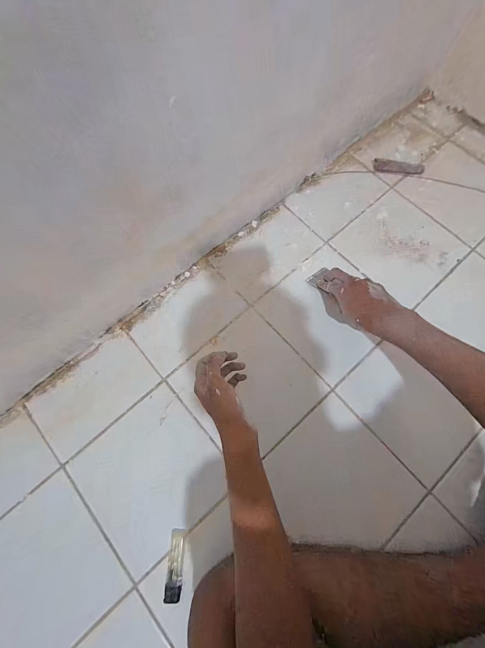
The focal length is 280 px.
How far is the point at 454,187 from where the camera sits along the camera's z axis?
1.903 feet

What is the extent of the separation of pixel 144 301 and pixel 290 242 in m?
0.301

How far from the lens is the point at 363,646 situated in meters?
0.330

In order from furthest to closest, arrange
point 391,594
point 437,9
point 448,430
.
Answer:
point 437,9 > point 448,430 > point 391,594

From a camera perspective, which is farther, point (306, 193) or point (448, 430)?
point (306, 193)

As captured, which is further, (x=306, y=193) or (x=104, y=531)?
(x=306, y=193)

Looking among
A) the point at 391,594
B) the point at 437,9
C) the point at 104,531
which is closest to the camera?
the point at 391,594

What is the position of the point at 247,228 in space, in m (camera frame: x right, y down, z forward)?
(0.009, -0.190, 0.556)

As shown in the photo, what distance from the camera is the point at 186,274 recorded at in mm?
530

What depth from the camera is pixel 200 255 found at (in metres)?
0.540

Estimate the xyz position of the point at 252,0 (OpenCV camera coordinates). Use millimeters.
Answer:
(16, -504, 433)

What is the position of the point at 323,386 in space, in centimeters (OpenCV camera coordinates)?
(13.6, 10.5, 46.5)

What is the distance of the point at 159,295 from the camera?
1.710 feet

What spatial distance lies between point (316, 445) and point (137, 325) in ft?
1.362

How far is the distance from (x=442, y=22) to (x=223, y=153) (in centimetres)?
54.3

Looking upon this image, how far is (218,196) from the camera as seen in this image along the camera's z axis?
53.1 centimetres

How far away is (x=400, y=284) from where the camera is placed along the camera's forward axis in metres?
0.520

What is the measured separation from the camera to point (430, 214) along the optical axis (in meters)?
0.551

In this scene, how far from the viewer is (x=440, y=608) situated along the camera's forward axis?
0.358 m

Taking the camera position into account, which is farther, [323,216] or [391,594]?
[323,216]

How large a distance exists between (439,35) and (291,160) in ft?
1.390

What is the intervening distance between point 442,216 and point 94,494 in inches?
31.70

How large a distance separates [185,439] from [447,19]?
959 millimetres
